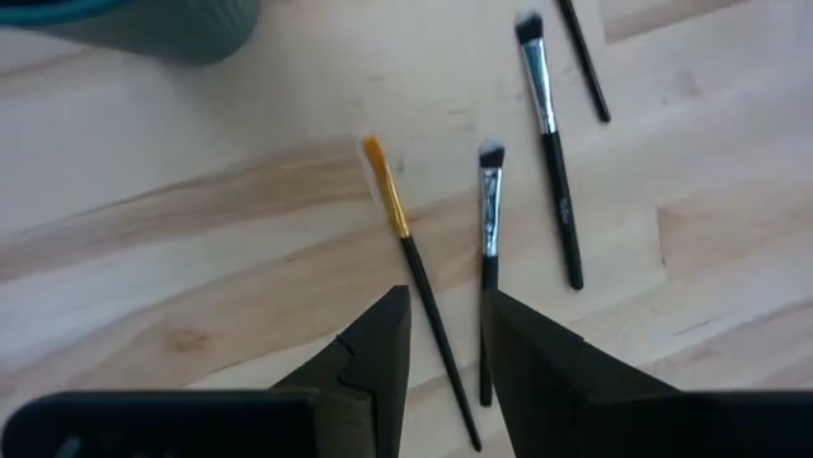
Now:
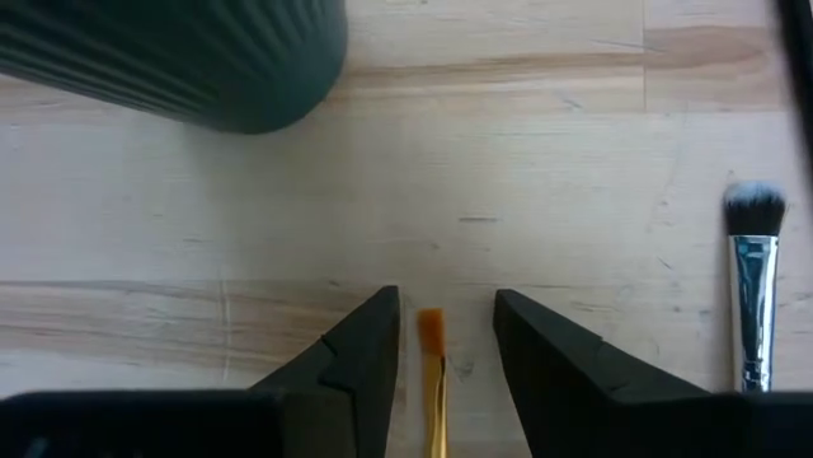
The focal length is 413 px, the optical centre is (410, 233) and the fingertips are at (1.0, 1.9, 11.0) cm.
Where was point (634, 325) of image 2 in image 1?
[483, 114]
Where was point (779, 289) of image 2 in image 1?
[550, 70]
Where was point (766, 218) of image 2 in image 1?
[535, 28]
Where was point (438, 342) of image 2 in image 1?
[380, 158]
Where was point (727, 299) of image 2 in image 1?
[527, 85]
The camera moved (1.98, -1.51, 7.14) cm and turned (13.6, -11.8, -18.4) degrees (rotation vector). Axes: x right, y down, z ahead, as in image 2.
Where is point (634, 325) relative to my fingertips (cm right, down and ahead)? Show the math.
In image 1: (483, 114)
Lens distortion: small
Corrected for the turn = (483, 114) rotated by (-13.6, 11.8, 18.4) degrees = (590, 253)
Parallax in y = 253 - 325 = -72 px
Pixels from centre = 253 - 233 = 20 px
Depth = (focal length * move down - pixels from centre * move ahead) / parallax = (413 * (-1.51) - 20 * 7.14) / (-72) = (-623.63 - 142.8) / (-72) = -766.43 / (-72) = 10.6 cm
Right of the camera = (x - centre x) * depth / focal length = (634 - 410) * 10.6 / 413 = 5.7 cm
Down from the camera = (y - centre y) * depth / focal length = (325 - 233) * 10.6 / 413 = 2.4 cm
From the fingertips = (right, down, depth) - fingertips = (5.7, 2.4, 10.6) - (1.0, 1.9, 11.0) = (4.7, 0.5, -0.4) cm
Is that point where the fingertips would close? maybe
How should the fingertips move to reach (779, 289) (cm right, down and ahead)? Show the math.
In image 1: (550, 70)
Lens distortion: small
Corrected for the turn = (550, 70) rotated by (-13.6, 11.8, 18.4) degrees = (675, 231)
Parallax in x = 675 - 779 = -104 px
Pixels from centre = 675 - 410 = 265 px
Depth = (focal length * move right - pixels from centre * move ahead) / parallax = (413 * 1.98 - 265 * 7.14) / (-104) = (817.74 - 1892.1) / (-104) = -1074.36 / (-104) = 10.3 cm
Right of the camera = (x - centre x) * depth / focal length = (779 - 410) * 10.3 / 413 = 9.2 cm
Down from the camera = (y - centre y) * depth / focal length = (289 - 233) * 10.3 / 413 = 1.4 cm
From the fingertips = (right, down, depth) - fingertips = (9.2, 1.4, 10.3) - (1.0, 1.9, 11.0) = (8.2, -0.5, -0.7) cm
Is that point where the fingertips would close? no
